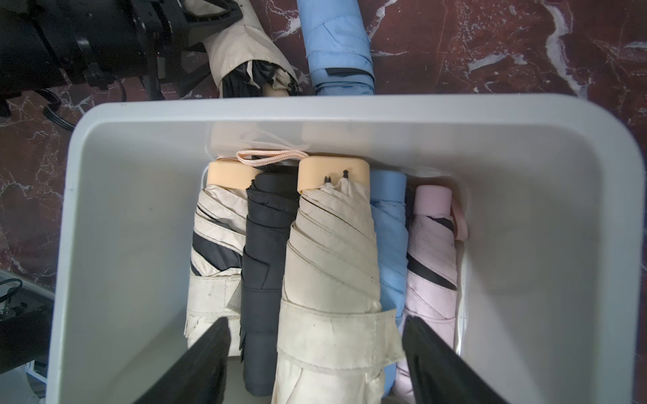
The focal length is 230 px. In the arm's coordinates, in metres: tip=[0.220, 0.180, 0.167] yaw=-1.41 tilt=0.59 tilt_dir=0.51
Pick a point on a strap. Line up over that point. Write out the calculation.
Strap: at (333, 335)
Going straight down, the gripper lands at: (334, 298)
Gap right in the picture: about 0.000 m
Gap up in the picture: about -0.019 m
Picture right, in the arm's axes = (cos(yaw), sin(yaw)) = (cos(-1.41), sin(-1.41)) = (0.160, -0.987)
Picture up, in the arm's axes = (-sin(yaw), cos(yaw)) = (0.987, 0.160)
Move = gap right * picture right + gap up * picture up = 0.000 * (0.160, -0.987) + (-0.019) * (0.987, 0.160) = (-0.019, -0.003) m
Target = tip + move = (0.220, 0.180) + (-0.019, -0.003) = (0.201, 0.177) m
Distance to move = sqrt((-0.019)^2 + (-0.003)^2) = 0.019 m
Lined up before the move (within 0.02 m)? 0.019 < 0.02, so yes
